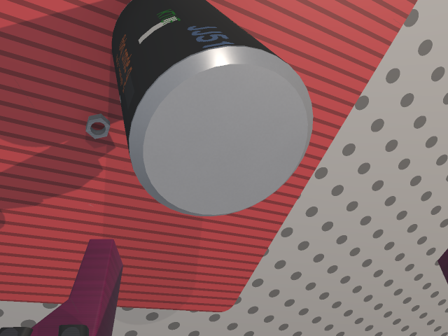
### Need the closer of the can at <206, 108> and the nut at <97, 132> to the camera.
The can

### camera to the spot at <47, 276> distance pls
~29.7 centimetres

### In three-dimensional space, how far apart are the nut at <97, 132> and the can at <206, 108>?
~14.1 centimetres

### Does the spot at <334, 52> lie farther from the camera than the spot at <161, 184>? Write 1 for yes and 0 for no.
1

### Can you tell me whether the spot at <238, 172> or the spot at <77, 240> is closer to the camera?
The spot at <238, 172>

